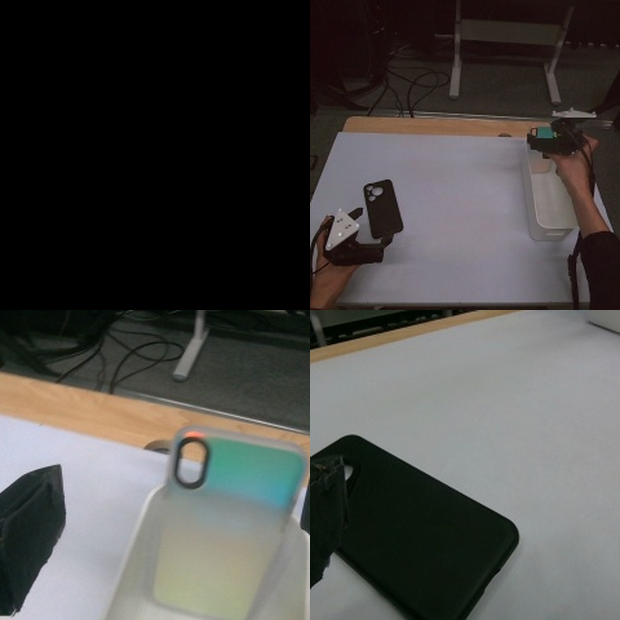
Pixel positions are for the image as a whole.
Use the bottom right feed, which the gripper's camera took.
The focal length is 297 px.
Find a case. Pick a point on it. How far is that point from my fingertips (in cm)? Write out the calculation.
Where the fingertips would meet: pixel (490, 476), depth ≈ 11.2 cm
Case: pixel (426, 544), depth ≈ 16.8 cm
Ahead = object depth - fingertip depth = 16.8 - 11.2 = 5.6 cm
Right of the fingertips ≈ -3.0 cm
Down from the fingertips ≈ 4.2 cm
Total distance = √(ahead² + right² + down²) = √(5.6² + (-3.0)² + 4.2²) = 7.6 cm
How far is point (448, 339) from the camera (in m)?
0.406
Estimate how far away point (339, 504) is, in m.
0.081
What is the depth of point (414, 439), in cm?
25.0
